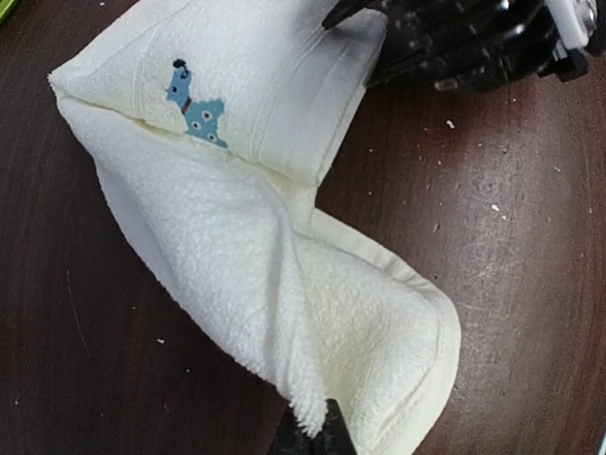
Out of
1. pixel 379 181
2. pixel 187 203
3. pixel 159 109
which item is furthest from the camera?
pixel 379 181

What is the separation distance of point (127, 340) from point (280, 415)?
9.4 centimetres

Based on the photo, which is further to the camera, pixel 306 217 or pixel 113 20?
pixel 113 20

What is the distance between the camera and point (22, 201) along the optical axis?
7.47 inches

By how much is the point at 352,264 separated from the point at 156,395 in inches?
5.25

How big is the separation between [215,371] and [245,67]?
14.9 cm

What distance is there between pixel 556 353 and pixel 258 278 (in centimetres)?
17.1

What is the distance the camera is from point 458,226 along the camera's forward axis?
6.45 inches

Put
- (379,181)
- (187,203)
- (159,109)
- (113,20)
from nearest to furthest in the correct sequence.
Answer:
(187,203)
(159,109)
(379,181)
(113,20)

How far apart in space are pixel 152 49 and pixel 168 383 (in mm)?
171

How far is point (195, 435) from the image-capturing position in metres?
0.163

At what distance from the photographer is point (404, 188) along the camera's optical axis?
0.169 metres

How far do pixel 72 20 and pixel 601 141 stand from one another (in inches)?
15.57

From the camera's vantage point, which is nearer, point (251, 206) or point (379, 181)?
point (251, 206)

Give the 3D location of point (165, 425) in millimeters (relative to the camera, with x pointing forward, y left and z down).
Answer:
(165, 79, 112)

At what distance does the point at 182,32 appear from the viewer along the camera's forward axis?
0.137m

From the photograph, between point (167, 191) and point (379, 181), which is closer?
point (167, 191)

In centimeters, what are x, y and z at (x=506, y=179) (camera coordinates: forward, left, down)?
(16.4, -10.9, -2.6)

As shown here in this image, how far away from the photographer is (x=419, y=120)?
17.2 cm

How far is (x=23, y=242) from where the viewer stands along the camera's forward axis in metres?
0.186

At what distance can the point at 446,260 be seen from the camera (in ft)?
0.534

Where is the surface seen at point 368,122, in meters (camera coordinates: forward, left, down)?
(0.174, -0.034, -0.055)

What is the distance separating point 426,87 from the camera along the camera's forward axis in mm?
172
